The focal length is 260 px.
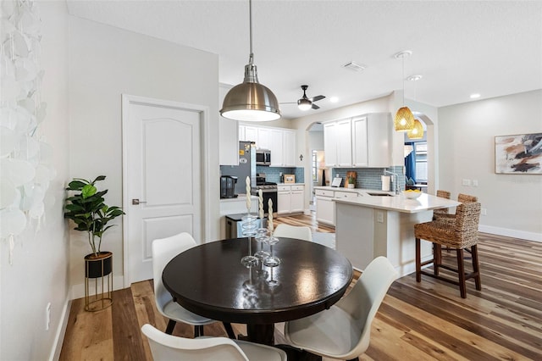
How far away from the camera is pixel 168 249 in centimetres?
203

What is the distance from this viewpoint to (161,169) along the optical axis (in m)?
3.15

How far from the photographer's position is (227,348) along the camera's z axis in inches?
35.2

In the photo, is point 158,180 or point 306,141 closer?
point 158,180

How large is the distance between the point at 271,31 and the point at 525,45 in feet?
9.94

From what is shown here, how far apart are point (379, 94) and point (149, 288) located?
197 inches

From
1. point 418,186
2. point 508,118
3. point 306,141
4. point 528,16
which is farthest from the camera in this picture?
point 418,186

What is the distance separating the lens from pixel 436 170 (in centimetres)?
601

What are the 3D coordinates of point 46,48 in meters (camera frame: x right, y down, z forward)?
(-1.46, -0.85, 1.70)

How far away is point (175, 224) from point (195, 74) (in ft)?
6.22

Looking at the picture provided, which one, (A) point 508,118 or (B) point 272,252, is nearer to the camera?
(B) point 272,252

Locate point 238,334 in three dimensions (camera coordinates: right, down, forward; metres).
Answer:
(-0.26, 1.24, 2.11)

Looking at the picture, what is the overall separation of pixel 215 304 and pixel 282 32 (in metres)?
2.78

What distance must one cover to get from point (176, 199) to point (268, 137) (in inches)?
165

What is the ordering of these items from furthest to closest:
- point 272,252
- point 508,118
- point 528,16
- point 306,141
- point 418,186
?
point 418,186 → point 306,141 → point 508,118 → point 528,16 → point 272,252

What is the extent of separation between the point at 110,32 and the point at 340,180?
520 cm

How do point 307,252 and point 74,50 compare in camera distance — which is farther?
point 74,50

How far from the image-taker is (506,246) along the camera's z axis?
4488mm

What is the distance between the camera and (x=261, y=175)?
23.5 feet

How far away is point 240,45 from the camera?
3176 millimetres

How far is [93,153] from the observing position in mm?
2717

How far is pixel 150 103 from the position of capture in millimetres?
3025

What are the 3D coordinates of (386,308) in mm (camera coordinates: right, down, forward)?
(1105, 1218, 2510)
